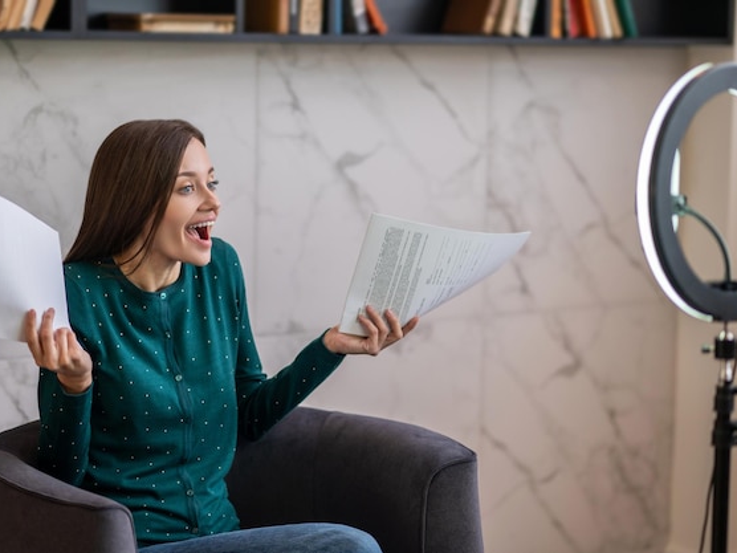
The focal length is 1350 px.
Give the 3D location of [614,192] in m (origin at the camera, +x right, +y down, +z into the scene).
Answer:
(0.59, -0.20, 3.26)

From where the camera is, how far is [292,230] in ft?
9.22

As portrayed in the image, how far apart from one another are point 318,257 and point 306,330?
156 mm

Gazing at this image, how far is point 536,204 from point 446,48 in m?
0.44

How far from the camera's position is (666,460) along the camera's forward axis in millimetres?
3461

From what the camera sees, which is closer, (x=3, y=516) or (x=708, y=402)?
(x=3, y=516)

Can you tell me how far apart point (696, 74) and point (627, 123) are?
1.19 metres

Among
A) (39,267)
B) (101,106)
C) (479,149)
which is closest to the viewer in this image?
(39,267)

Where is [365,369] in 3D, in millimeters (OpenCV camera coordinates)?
(-7, 203, 2959)

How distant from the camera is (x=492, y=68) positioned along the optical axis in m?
3.04

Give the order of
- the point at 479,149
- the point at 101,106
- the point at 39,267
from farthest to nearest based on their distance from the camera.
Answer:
the point at 479,149
the point at 101,106
the point at 39,267

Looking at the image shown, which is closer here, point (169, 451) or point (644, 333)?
point (169, 451)

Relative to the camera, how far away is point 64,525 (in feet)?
5.73

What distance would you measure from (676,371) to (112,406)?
1847 millimetres

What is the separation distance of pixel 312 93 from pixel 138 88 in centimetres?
39

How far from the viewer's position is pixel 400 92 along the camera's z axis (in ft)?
9.55

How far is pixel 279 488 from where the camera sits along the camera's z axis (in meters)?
2.26

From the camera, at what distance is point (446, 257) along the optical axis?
197 cm

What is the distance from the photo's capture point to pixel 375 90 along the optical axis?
9.43 feet

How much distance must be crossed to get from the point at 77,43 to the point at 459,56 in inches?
34.8

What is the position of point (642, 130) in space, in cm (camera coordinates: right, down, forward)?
(66, -35, 329)

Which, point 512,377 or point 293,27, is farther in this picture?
point 512,377

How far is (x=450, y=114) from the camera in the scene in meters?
2.99
